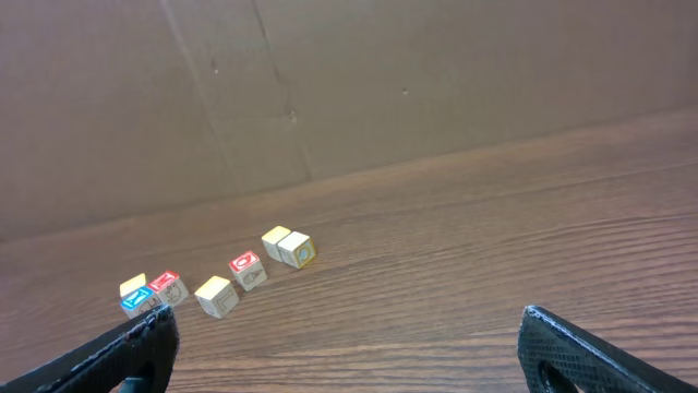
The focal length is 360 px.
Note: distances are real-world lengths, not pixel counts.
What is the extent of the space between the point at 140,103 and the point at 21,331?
0.386 m

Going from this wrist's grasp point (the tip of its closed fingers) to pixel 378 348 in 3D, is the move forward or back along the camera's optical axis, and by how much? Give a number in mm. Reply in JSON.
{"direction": "forward", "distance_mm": 208}

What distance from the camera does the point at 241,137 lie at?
63.6 cm

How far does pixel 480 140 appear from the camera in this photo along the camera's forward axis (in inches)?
23.34

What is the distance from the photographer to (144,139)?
2.161ft

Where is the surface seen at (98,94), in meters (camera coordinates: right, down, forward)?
(-0.443, -0.180, 0.628)

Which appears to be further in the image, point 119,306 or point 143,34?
point 143,34

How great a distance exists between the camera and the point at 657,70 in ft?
1.704

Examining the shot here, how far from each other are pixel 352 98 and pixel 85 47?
1.507ft

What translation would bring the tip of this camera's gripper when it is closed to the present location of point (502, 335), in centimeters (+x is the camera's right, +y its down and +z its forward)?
(12.6, 7.8, 18.8)

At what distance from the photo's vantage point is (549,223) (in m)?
0.386

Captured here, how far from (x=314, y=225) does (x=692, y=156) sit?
0.481 metres

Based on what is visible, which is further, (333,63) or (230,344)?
(333,63)

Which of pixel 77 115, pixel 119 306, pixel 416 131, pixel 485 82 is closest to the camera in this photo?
pixel 119 306

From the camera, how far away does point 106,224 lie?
0.736m

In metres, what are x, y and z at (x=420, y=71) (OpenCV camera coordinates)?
(0.117, -0.194, 0.556)

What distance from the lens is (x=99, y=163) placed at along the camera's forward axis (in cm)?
69.6

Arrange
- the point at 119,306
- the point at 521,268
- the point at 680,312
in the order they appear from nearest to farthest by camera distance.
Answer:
the point at 680,312
the point at 521,268
the point at 119,306

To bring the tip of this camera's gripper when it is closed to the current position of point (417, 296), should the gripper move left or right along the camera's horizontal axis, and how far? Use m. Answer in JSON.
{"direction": "right", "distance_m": 0.069}

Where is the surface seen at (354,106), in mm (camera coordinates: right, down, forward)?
(15, -148, 591)

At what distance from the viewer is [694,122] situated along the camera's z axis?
1.614 feet

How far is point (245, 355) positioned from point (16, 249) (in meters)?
0.728

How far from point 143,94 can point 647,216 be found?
74.1 cm

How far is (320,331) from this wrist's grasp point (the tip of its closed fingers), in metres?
0.261

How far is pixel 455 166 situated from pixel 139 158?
1.924 feet

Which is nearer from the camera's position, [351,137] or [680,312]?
[680,312]

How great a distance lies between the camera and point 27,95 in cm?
64.6
